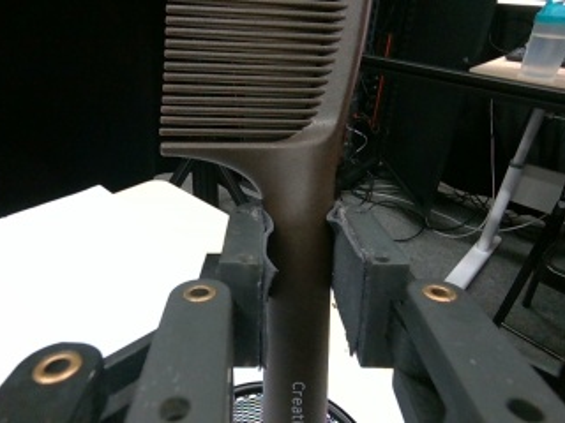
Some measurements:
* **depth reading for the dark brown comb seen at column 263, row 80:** 8 centimeters
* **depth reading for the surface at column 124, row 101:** 75 centimeters
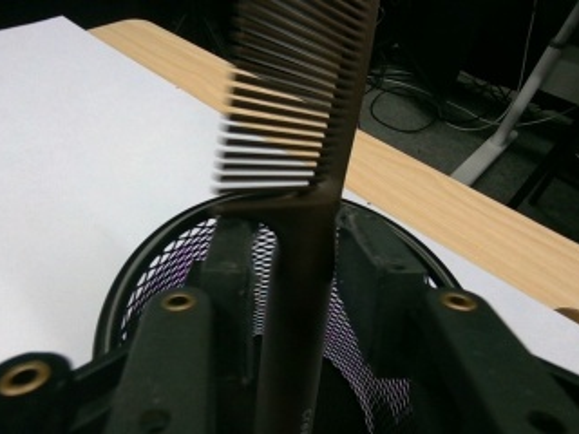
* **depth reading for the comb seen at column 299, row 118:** 9 centimeters
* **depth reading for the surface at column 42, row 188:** 24 centimeters
